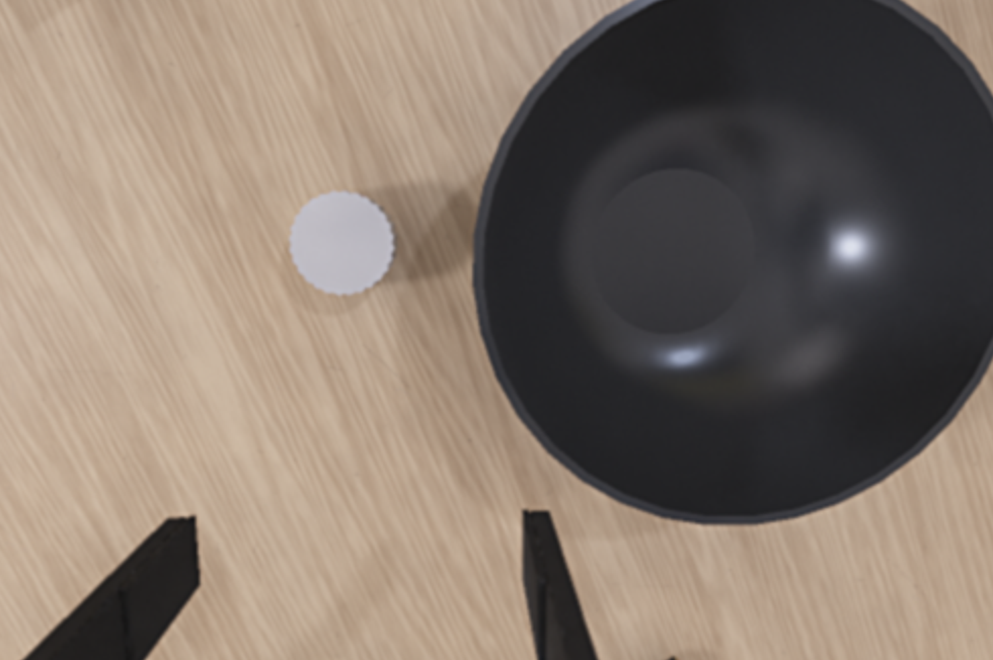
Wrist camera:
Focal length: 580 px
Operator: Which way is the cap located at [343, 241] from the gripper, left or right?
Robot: Left
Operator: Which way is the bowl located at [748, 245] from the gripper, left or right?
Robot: Right
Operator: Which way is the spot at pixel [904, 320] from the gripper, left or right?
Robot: Right
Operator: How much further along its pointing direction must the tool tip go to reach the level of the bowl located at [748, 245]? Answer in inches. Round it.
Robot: Approx. 4in
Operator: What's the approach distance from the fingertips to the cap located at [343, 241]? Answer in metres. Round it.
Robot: Approx. 0.08m
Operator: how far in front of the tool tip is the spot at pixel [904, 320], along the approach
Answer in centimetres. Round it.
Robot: Approx. 6cm
